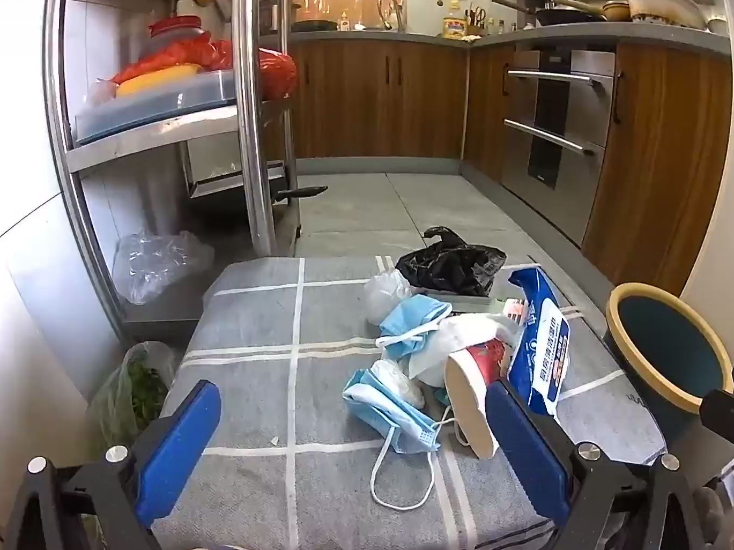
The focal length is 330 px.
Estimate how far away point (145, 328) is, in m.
0.575
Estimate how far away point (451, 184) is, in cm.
159.9
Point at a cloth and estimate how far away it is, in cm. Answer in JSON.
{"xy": [277, 483], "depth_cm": 22.2}
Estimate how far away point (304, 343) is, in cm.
35.5
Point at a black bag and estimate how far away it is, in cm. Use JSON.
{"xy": [453, 266], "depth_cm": 35.3}
